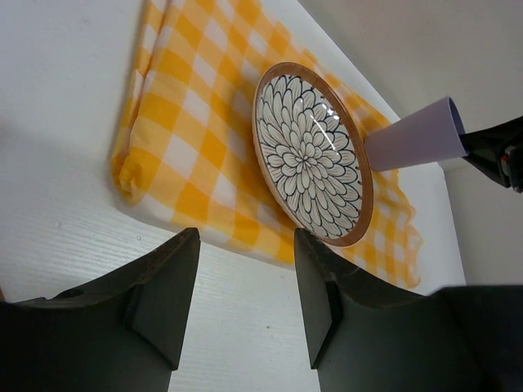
The estimated depth of the plate at x=311, y=151 from the camera is 375 millimetres.
Relative to the camera, the surface at x=203, y=347 sits at a depth of 226 millimetres.
The distance between the lens and the surface at x=40, y=280 is 170 millimetres.
